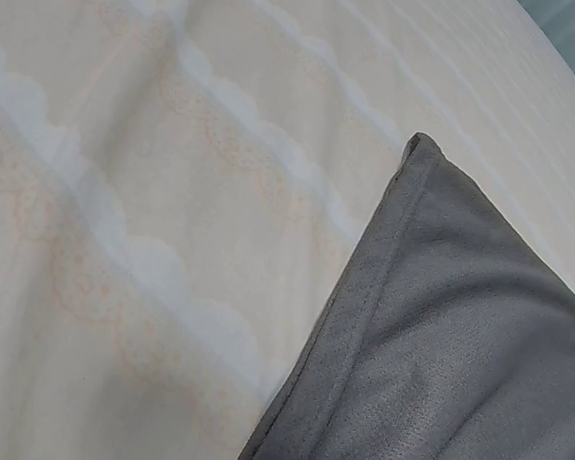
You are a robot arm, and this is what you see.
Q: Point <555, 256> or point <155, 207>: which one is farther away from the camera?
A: point <555, 256>
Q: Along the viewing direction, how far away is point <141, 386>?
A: 94mm
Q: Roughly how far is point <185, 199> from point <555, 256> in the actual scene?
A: 281mm
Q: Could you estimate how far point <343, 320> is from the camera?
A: 130mm
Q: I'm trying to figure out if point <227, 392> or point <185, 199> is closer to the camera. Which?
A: point <227, 392>
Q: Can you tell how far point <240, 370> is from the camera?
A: 109mm
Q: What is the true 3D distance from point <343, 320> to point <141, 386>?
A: 71mm
